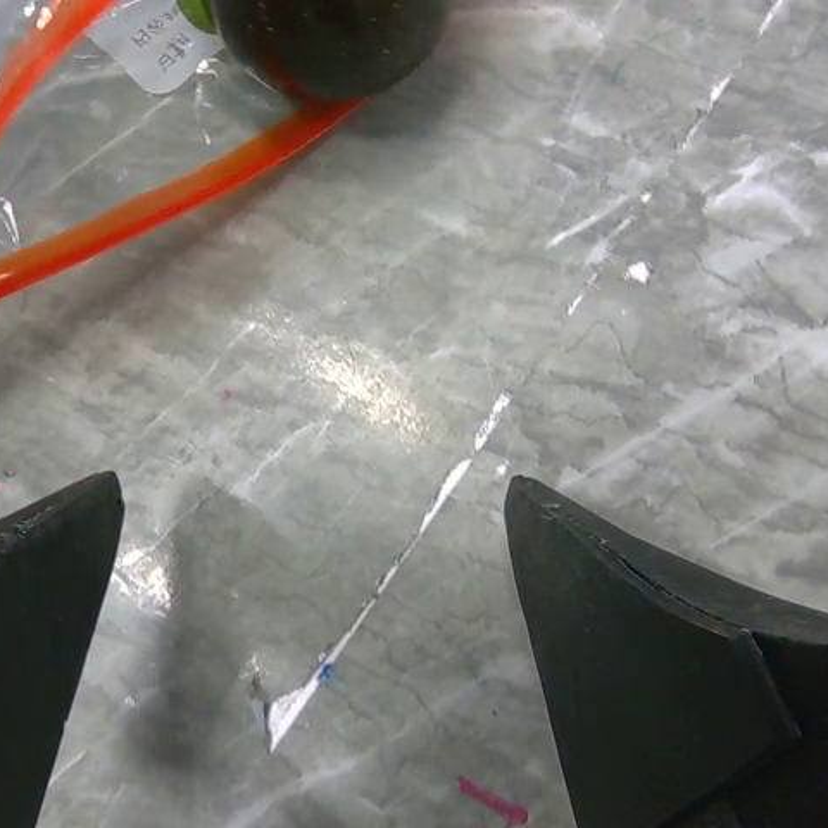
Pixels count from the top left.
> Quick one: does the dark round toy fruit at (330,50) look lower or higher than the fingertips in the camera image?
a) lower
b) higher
b
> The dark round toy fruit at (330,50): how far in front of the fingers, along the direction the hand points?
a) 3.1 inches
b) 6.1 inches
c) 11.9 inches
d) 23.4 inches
a
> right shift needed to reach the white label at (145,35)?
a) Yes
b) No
b
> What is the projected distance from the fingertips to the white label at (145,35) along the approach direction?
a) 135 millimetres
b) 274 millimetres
a
